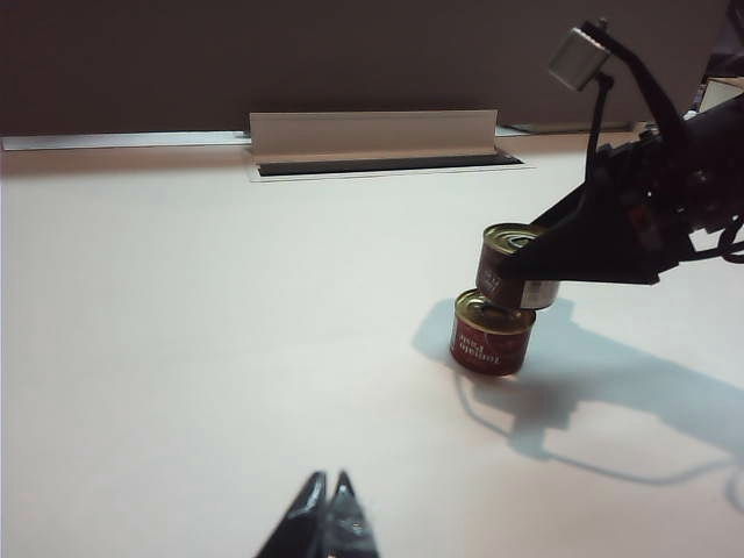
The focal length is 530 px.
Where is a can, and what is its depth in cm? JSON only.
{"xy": [489, 334], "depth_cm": 34.3}
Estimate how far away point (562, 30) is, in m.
0.806
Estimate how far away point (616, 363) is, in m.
0.380
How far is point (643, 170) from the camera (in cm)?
28.5
